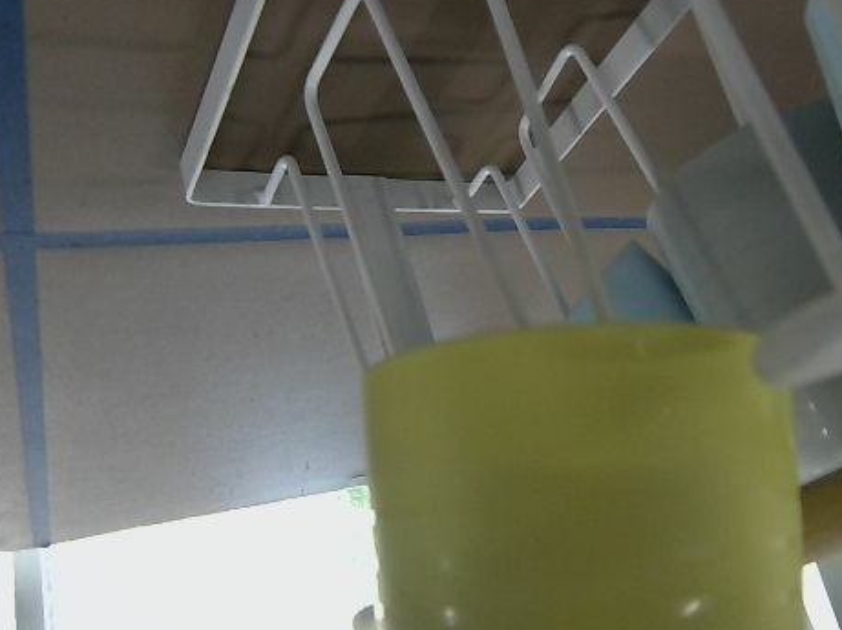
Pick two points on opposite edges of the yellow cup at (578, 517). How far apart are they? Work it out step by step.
Actual size ≈ 5.9 cm
Edge pixels: (377, 525), (799, 510)
Apparent size = √((799 - 377)² + (525 - 510)²) = 422 px
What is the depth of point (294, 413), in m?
0.511
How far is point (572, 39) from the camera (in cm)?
28.0
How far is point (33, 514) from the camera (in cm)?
52.6
